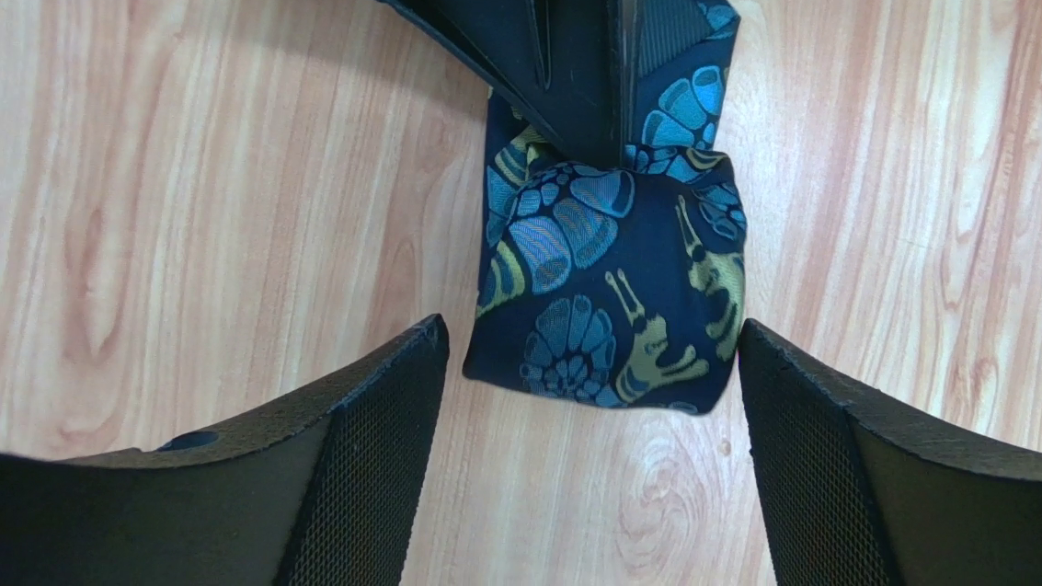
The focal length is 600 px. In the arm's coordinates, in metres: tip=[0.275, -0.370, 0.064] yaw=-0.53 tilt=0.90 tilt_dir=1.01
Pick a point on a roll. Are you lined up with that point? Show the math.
Roll: at (613, 282)
Where the gripper would land if it went straight down: (592, 336)
Gap right in the picture ≈ 0.005 m
Gap up in the picture ≈ 0.013 m
Picture right, in the arm's axes = (cos(yaw), sin(yaw)) = (cos(-0.53), sin(-0.53)) = (0.863, -0.506)
Picture up, in the arm's axes = (-sin(yaw), cos(yaw)) = (0.506, 0.863)
Move = gap right × picture right + gap up × picture up = 0.005 × (0.863, -0.506) + 0.013 × (0.506, 0.863) = (0.011, 0.009) m
New position = tip + move = (0.275, -0.370) + (0.011, 0.009) = (0.286, -0.361) m
Length of the move = √(0.011² + 0.009²) = 0.014 m
Lined up (within 0.02 m)? 0.014 < 0.02, so yes
